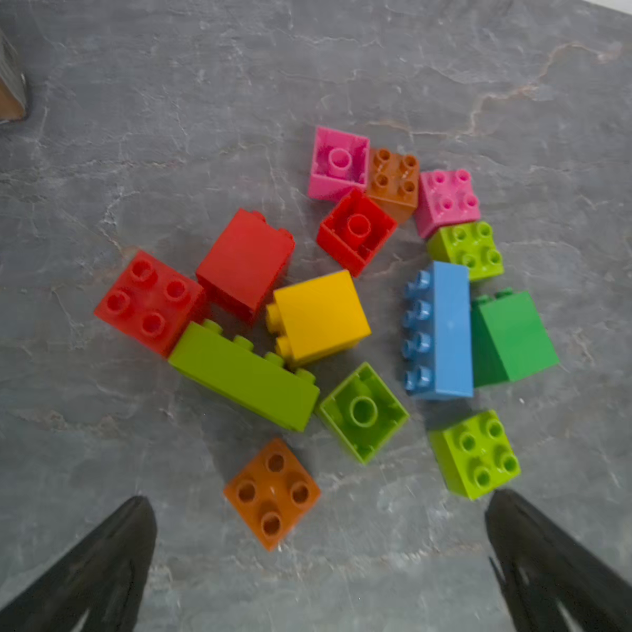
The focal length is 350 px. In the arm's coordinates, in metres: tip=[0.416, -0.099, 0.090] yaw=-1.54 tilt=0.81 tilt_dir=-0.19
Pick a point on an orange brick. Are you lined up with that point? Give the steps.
Orange brick: pixel (273, 492)
Where the gripper would land if it went straight down: (286, 489)
Offset right in the picture ≈ -0.005 m
Offset up in the picture ≈ -0.002 m
Picture right, in the arm's axes = (cos(yaw), sin(yaw)) = (cos(-1.54), sin(-1.54)) = (0.031, -1.000)
Picture up, in the arm's axes = (-sin(yaw), cos(yaw)) = (1.000, 0.031)
Move = offset right × picture right + offset up × picture up = -0.005 × (0.031, -1.000) + (-0.002) × (1.000, 0.031) = (-0.002, 0.005) m
Goal = tip + move = (0.416, -0.099) + (-0.002, 0.005) = (0.414, -0.094) m
Length of the move = √((-0.002)² + 0.005²) = 0.005 m
Lined up (within 0.02 m)? 0.005 < 0.02, so yes
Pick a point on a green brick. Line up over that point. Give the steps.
Green brick: pixel (220, 363)
Where the gripper would land if it went straight down: (286, 489)
Offset right in the picture ≈ -0.031 m
Offset up in the picture ≈ 0.048 m
Picture right, in the arm's axes = (cos(yaw), sin(yaw)) = (cos(-1.54), sin(-1.54)) = (0.031, -1.000)
Picture up, in the arm's axes = (-sin(yaw), cos(yaw)) = (1.000, 0.031)
Move = offset right × picture right + offset up × picture up = -0.031 × (0.031, -1.000) + 0.048 × (1.000, 0.031) = (0.047, 0.032) m
Goal = tip + move = (0.416, -0.099) + (0.047, 0.032) = (0.463, -0.067) m
Length of the move = √(0.047² + 0.032²) = 0.057 m
Already lined up (within 0.02 m)? 0.057 ≥ 0.02, so no
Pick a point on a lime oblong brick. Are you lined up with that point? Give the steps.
Lime oblong brick: pixel (473, 451)
Where the gripper would land if it went straight down: (286, 489)
Offset right in the picture ≈ 0.088 m
Offset up in the picture ≈ 0.013 m
Picture right, in the arm's axes = (cos(yaw), sin(yaw)) = (cos(-1.54), sin(-1.54)) = (0.031, -1.000)
Picture up, in the arm's axes = (-sin(yaw), cos(yaw)) = (1.000, 0.031)
Move = offset right × picture right + offset up × picture up = 0.088 × (0.031, -1.000) + 0.013 × (1.000, 0.031) = (0.016, -0.088) m
Goal = tip + move = (0.416, -0.099) + (0.016, -0.088) = (0.432, -0.187) m
Length of the move = √(0.016² + (-0.088)²) = 0.089 m
Lined up (within 0.02 m)? 0.089 ≥ 0.02, so no
